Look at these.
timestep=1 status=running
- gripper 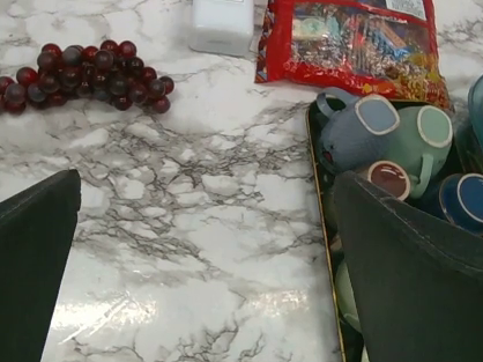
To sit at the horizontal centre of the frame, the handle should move left.
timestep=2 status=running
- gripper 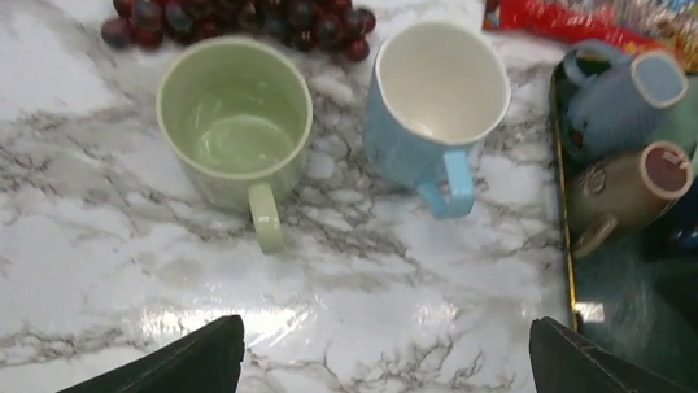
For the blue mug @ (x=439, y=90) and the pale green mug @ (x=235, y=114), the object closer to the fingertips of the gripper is the blue mug.
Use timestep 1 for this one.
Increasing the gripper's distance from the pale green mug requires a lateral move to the left.
